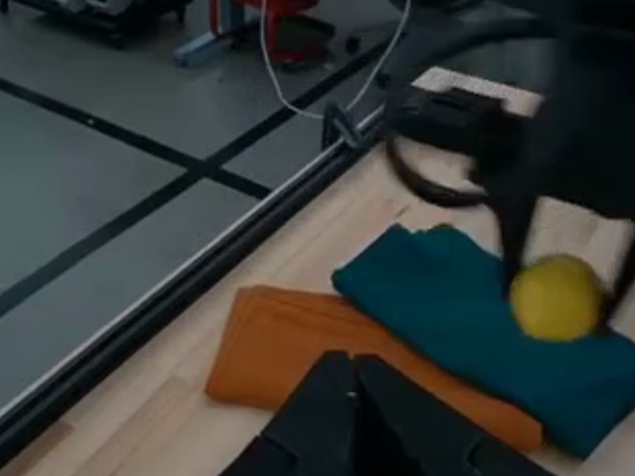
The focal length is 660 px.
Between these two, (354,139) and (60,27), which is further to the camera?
(60,27)

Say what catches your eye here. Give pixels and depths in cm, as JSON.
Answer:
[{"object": "orange cloth", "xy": [288, 344], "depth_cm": 50.4}]

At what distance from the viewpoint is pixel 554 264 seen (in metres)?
0.34

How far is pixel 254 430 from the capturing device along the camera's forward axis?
1.494 feet

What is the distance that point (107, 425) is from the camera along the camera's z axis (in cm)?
45.5

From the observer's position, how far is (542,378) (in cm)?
47.0

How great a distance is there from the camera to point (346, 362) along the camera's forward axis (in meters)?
0.10

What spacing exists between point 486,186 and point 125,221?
73.25 inches

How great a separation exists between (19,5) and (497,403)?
12.279 ft

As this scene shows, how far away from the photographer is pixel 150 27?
3.30 metres

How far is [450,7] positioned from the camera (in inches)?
104.08

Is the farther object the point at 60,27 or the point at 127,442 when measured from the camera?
the point at 60,27

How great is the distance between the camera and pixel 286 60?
2.97 metres

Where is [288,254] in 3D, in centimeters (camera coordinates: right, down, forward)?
(-2.7, 1.6, 60.8)

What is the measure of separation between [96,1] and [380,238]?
2.90 metres

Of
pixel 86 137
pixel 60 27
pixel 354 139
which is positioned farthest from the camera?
pixel 60 27

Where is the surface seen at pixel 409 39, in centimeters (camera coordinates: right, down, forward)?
(39.4, -85.3, 293.2)

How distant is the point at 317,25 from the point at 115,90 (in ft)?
3.18
